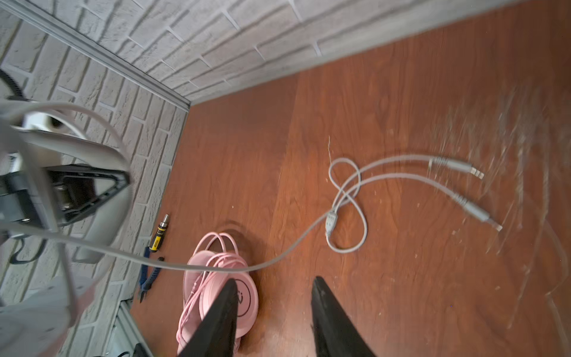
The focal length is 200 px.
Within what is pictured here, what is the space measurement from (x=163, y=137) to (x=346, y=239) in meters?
0.775

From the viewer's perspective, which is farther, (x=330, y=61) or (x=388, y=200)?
(x=330, y=61)

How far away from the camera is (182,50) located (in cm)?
55.9

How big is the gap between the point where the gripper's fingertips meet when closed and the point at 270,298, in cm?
30.3

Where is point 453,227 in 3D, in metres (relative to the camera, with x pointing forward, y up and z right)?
(0.232, -0.058, 0.209)

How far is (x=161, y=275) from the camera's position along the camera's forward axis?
0.598 m

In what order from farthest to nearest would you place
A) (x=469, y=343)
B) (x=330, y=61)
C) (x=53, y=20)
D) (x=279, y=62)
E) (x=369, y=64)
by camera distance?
1. (x=53, y=20)
2. (x=279, y=62)
3. (x=330, y=61)
4. (x=369, y=64)
5. (x=469, y=343)

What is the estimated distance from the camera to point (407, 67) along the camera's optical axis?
0.312m

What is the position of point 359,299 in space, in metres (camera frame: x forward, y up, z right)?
(0.270, -0.159, 0.117)

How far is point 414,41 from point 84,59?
2.838ft

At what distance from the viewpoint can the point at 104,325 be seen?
683mm

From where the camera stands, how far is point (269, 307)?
351 millimetres

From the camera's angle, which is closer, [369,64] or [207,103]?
[369,64]

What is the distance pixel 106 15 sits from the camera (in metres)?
0.503

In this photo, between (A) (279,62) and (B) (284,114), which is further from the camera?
(A) (279,62)

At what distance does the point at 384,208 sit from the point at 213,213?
0.396 m

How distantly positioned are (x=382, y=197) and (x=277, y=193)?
0.192 meters

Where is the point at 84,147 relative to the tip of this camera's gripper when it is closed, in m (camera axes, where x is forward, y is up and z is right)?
(0.119, 0.077, -0.200)

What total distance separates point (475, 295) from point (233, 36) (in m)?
0.582

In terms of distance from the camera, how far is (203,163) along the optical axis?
0.615m

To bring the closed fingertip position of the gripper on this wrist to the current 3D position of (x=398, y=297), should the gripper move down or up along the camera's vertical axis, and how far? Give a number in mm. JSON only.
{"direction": "down", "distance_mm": 91}

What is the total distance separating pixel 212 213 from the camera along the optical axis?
0.522 meters

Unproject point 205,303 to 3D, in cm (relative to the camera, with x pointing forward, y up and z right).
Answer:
(30.8, -18.6, -10.5)

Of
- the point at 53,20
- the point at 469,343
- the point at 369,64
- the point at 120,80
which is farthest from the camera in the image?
the point at 120,80

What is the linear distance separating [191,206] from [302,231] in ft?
1.243

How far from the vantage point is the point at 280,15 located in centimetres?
39.4

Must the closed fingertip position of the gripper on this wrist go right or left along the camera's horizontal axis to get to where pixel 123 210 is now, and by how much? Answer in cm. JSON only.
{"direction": "left", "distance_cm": 18.5}
